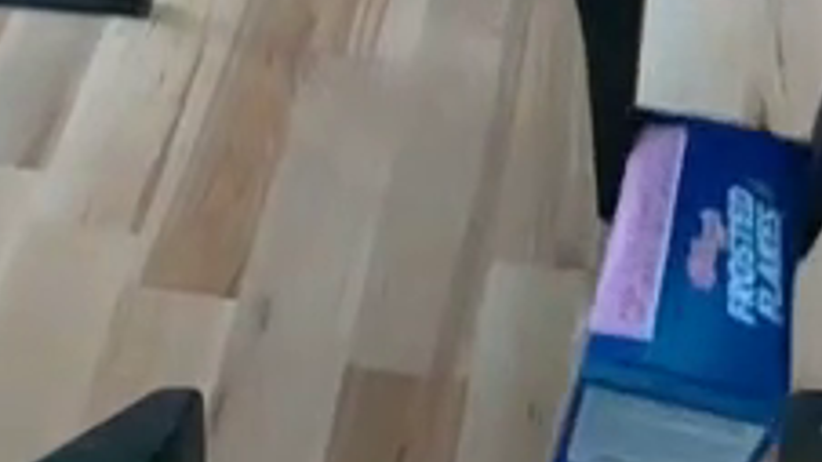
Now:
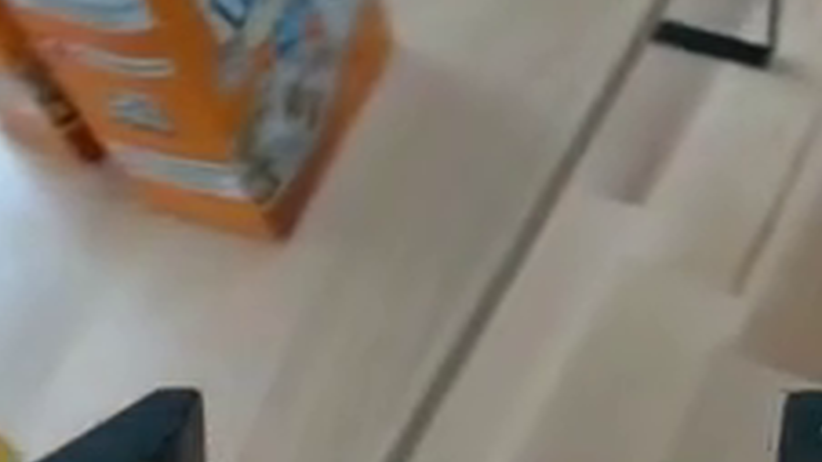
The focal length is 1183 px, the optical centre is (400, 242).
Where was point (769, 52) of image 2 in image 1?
[144, 2]
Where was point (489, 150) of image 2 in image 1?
out of view
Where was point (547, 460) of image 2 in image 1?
out of view
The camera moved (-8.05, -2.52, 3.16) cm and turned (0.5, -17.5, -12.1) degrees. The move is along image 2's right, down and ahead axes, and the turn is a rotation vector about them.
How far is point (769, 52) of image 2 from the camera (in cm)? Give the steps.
In image 1: (144, 2)
Lens distortion: small
With the camera's turn undone = (144, 2) rotated by (-0.5, 17.5, 12.1) degrees = (561, 6)
Parallax in x = 561 - 769 = -208 px
Pixels from centre = 561 - 400 = 161 px
Depth = (focal length * move right - pixels from centre * move ahead) / parallax = (1183 * (-8.05) - 161 * 3.16) / (-208) = (-9523.15 - 508.76) / (-208) = -10031.91 / (-208) = 48.2 cm
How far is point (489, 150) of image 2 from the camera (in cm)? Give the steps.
In image 1: out of view, so can't triangulate
Depth by eye ~ 30.1 cm
